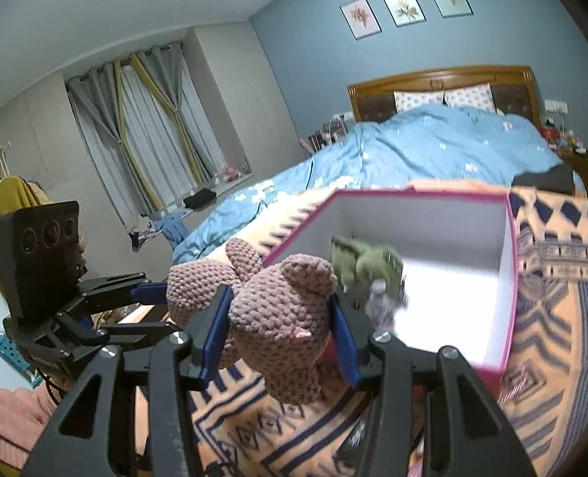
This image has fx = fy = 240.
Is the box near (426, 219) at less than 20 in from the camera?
yes
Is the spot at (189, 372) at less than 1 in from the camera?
no
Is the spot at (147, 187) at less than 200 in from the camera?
yes
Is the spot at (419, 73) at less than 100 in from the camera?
yes
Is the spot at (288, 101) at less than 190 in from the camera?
yes
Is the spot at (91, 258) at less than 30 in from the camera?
no
